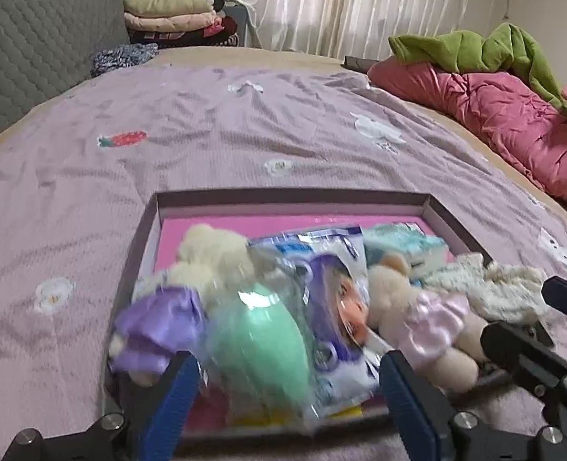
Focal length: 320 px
How far does the shallow rectangular tray at pixel [290, 198] lie from the point of view of this shot? -> 323 mm
Quick sanity check: the point at [346, 36] more than 1000 mm out from the camera? True or false? -> true
In terms of distance to the camera, which is greater: the point at [289, 363] or the point at [442, 228]? -> the point at [442, 228]
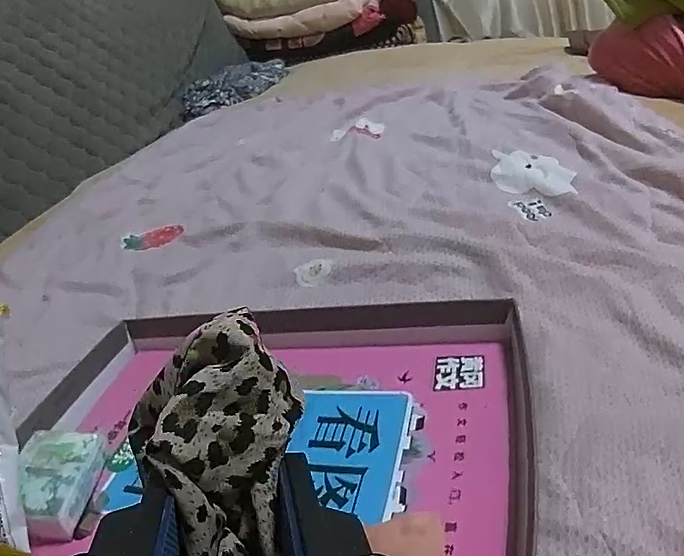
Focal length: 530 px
How far does the blue panel at pixel [369, 446] lie from the point of view of this shot? -> 275 mm
Quick sanity check: the green tissue pack at pixel [61, 472] more than 400 mm out from the camera? True or false? -> false
In terms of distance to the camera, which is greater: the leopard-print scrunchie at pixel [227, 479] or the point at [215, 45]? -> the point at [215, 45]
